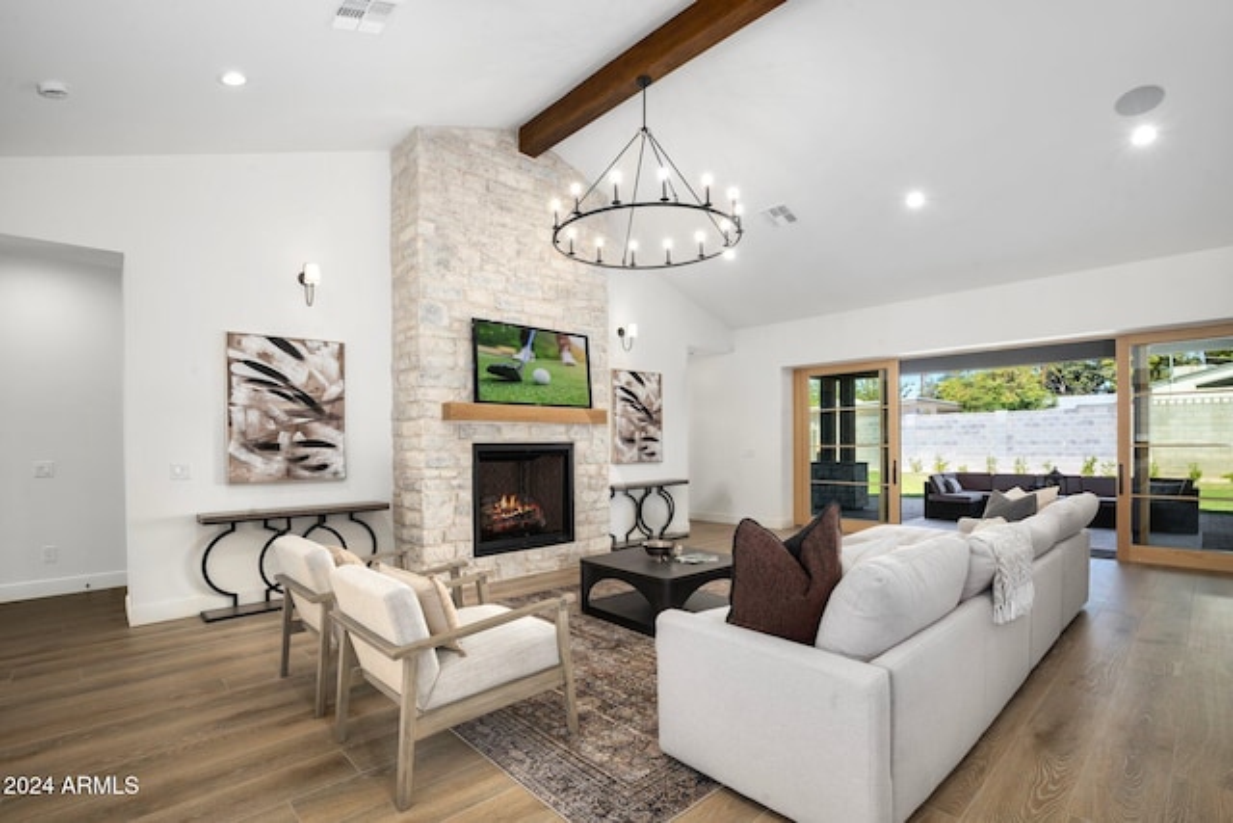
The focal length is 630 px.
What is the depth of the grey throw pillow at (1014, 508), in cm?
401.2
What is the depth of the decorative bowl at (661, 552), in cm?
420.1
